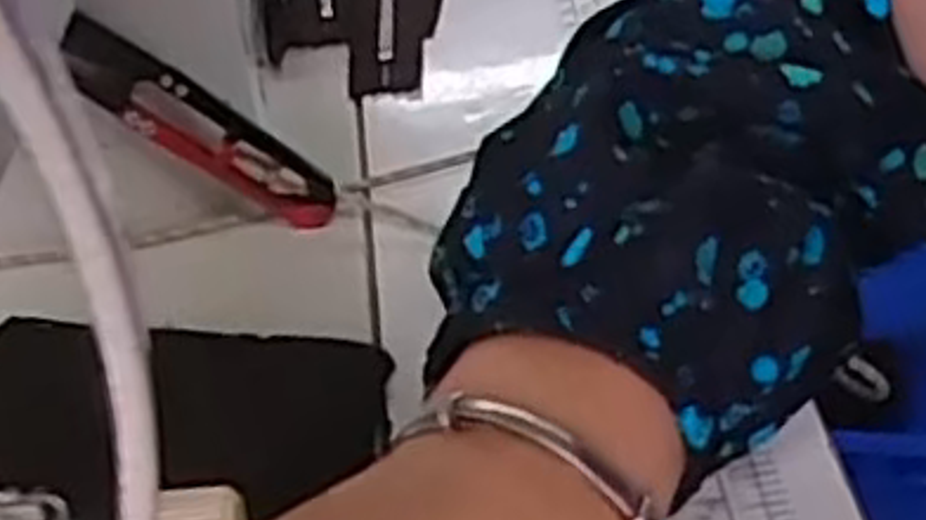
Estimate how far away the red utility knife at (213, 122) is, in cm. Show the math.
Edges: (63, 36), (333, 217)
Actual size across the view ≈ 9.5 cm
Apparent size = sqrt((333 - 63)^2 + (217 - 36)^2) = 325 px
Focal length ≈ 1390 px
Depth = focal length * actual size / apparent size = 1390 * 9.5 / 325 = 40.6 cm
